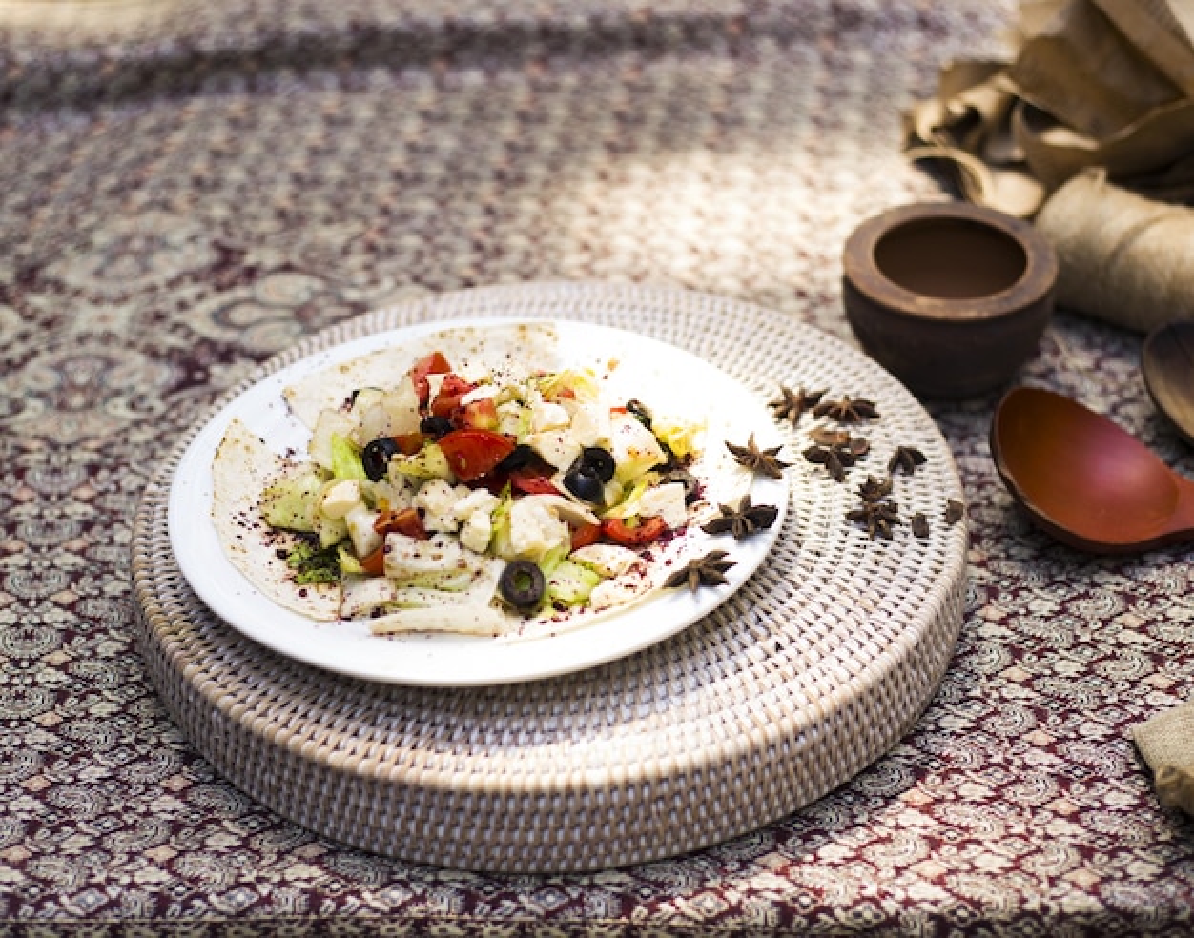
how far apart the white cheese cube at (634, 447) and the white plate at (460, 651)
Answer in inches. 5.1 inches.
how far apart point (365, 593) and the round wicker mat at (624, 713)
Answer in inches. 4.7 inches.
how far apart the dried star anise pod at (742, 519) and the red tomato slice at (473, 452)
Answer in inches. 4.6 inches.
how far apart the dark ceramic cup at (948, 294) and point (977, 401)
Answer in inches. 2.3 inches.
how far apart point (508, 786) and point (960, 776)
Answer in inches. 7.9 inches.
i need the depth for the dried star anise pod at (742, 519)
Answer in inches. 37.4 inches.
